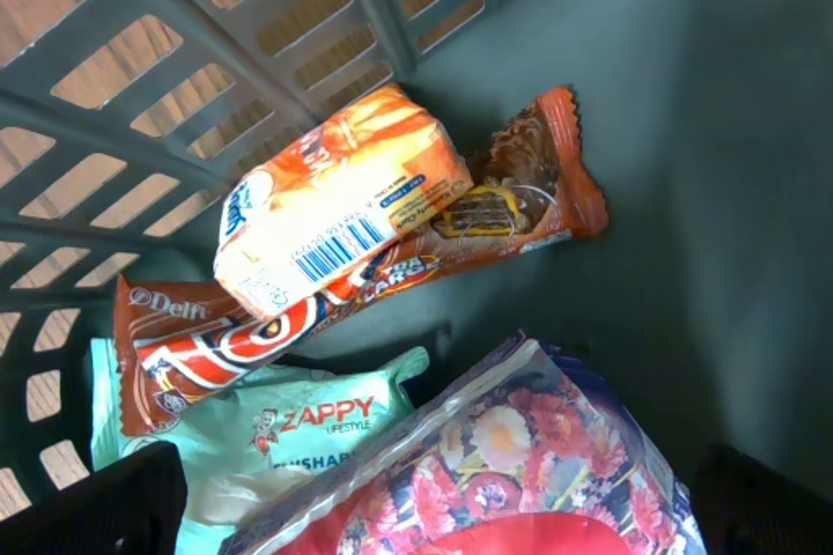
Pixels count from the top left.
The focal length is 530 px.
1. Making a two-panel strip of the brown bar wrapper at (181, 344) and the orange barcoded pack at (344, 197) arranged as they are in the photo, which panel goes on the right, the orange barcoded pack at (344, 197) or the brown bar wrapper at (181, 344)?
the orange barcoded pack
2. If objects in the photo were listed from top to bottom, which of the mint-green pack at (296, 440) or the brown bar wrapper at (181, 344) would come earlier?
the brown bar wrapper
3. Holding the gripper still, which way must the brown bar wrapper at (181, 344) be shifted, right or left as the camera sees it, to end up at the gripper?
right
